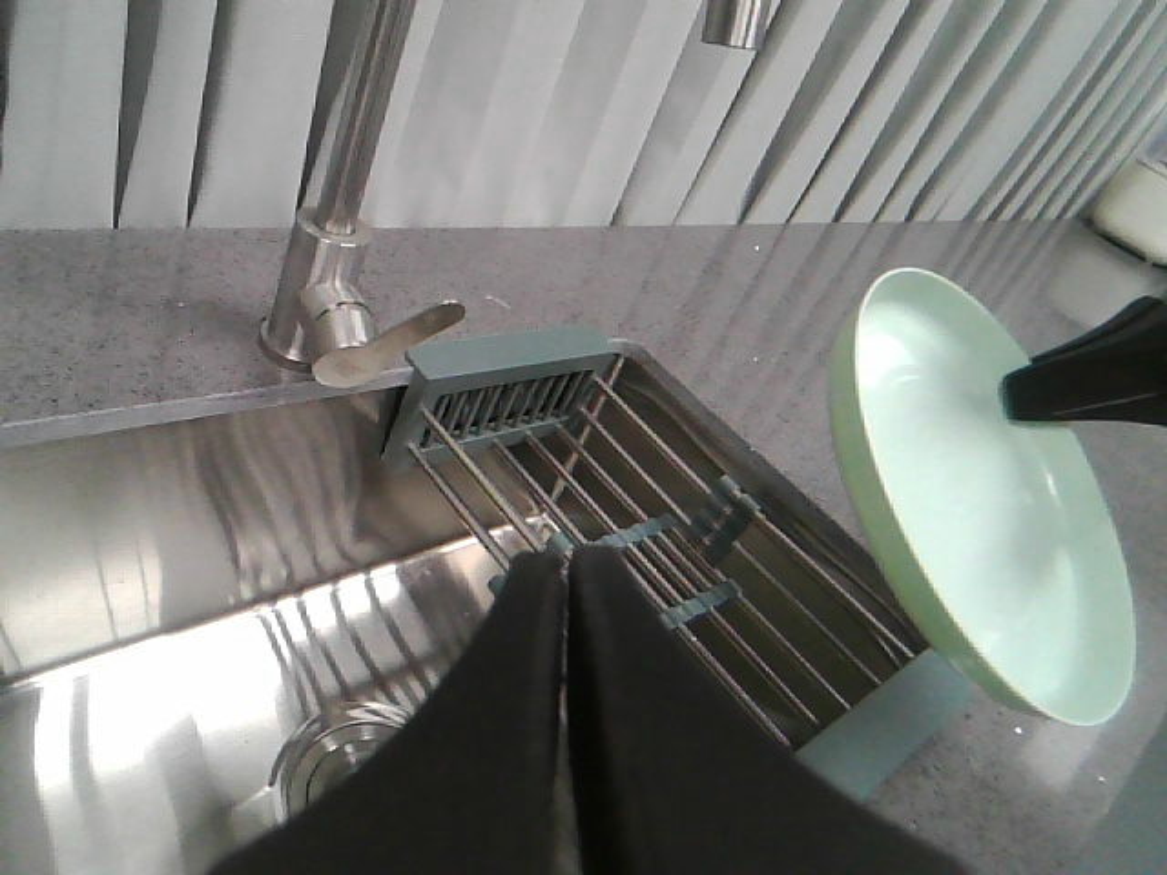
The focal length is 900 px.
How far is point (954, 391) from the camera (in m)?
0.457
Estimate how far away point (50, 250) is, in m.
0.549
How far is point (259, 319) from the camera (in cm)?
57.6
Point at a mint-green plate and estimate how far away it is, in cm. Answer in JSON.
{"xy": [981, 511], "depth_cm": 42.7}
